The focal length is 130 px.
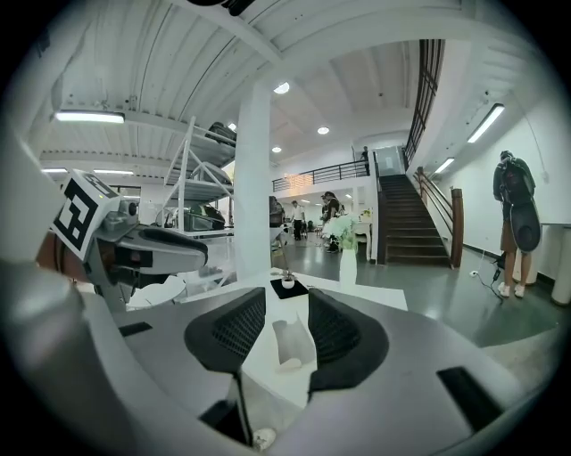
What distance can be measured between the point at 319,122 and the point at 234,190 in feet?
19.435

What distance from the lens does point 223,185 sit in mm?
1143

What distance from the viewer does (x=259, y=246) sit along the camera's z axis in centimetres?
116.7

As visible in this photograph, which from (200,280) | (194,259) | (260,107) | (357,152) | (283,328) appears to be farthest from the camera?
(357,152)

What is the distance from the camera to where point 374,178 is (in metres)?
2.190

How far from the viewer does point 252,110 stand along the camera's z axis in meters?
1.058

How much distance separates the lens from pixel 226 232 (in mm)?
1177

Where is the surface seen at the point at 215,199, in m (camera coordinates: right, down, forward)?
(-1.007, -0.330, 1.739)

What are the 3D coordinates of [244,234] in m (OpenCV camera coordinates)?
(-0.362, 0.093, 1.089)

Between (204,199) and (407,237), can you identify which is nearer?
(204,199)

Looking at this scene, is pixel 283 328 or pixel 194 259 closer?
pixel 194 259

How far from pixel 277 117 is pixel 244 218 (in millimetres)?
5743

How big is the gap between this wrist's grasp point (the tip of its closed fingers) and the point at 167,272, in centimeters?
12.9

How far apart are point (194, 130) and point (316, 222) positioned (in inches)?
219.57

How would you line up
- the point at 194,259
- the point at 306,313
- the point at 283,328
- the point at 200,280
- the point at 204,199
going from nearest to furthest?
1. the point at 194,259
2. the point at 283,328
3. the point at 306,313
4. the point at 200,280
5. the point at 204,199

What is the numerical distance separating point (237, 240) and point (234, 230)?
9.9cm

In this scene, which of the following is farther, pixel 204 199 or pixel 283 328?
pixel 204 199

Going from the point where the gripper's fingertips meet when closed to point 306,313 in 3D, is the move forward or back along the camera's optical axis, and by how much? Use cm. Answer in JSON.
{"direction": "forward", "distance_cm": 32.1}

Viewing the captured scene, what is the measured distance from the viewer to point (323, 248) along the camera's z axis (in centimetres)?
380.2

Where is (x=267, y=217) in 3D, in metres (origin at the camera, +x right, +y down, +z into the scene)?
(-0.186, -0.053, 1.222)

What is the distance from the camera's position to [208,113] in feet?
5.528

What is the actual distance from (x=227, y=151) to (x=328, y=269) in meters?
2.293

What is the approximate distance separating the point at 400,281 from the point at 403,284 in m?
0.084

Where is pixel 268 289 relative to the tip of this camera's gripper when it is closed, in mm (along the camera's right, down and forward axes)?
(-84, 273, 511)

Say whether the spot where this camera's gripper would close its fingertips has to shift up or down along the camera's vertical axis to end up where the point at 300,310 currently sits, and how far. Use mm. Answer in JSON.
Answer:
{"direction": "down", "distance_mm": 272}

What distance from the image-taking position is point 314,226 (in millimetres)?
5978

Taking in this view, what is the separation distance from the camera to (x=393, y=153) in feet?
14.726
